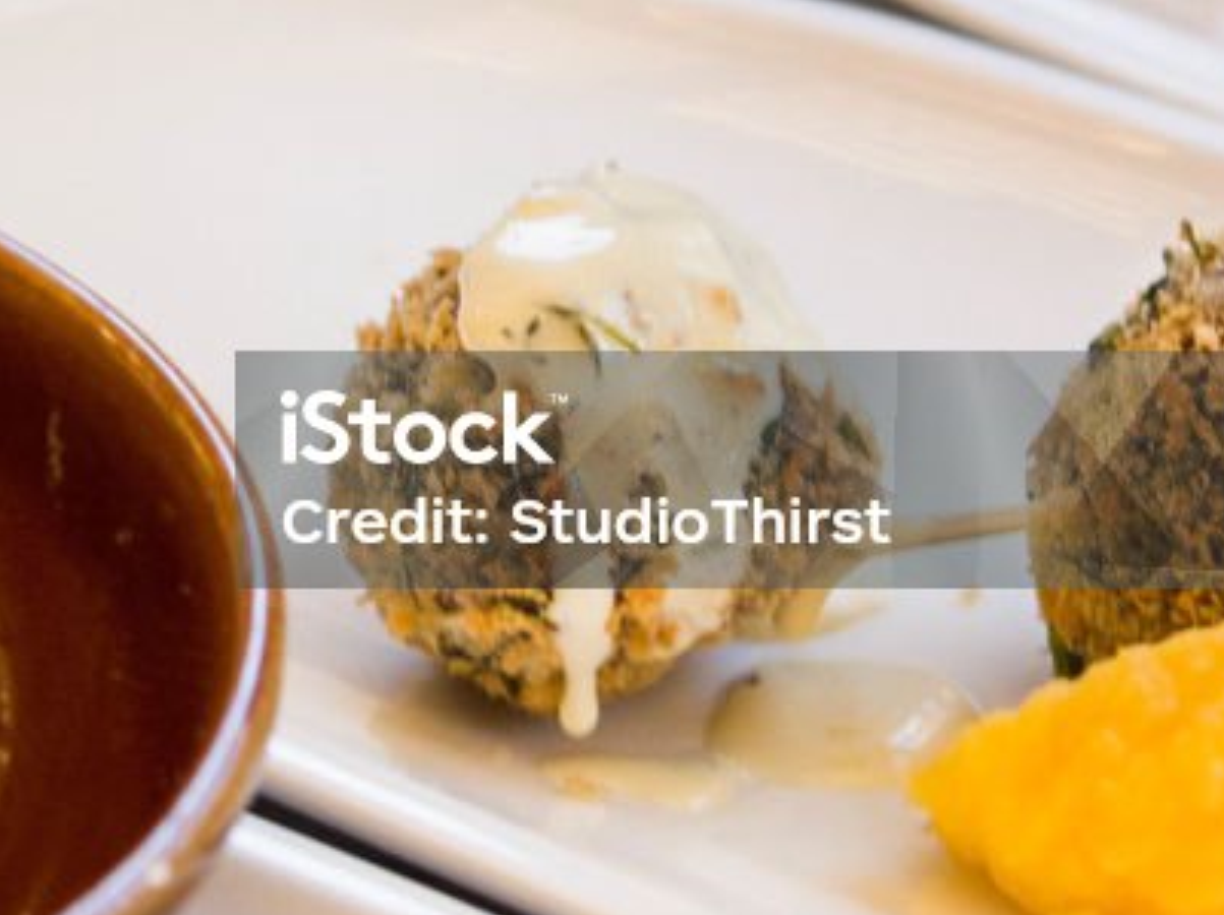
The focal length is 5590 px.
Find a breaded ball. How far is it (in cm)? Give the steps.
Pixel: (526, 617)
Endpoints: (343, 480), (795, 568)
Span in pixels = √((795 - 343)² + (568 - 480)²) = 460 px
Physical span ≈ 4.0 cm
Distance from the camera = focal length × physical span / span in pixels = 5590 × 4.0 / 460 = 48.6 cm
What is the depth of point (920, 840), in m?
0.48
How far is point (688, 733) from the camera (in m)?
0.49
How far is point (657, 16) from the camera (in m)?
0.60
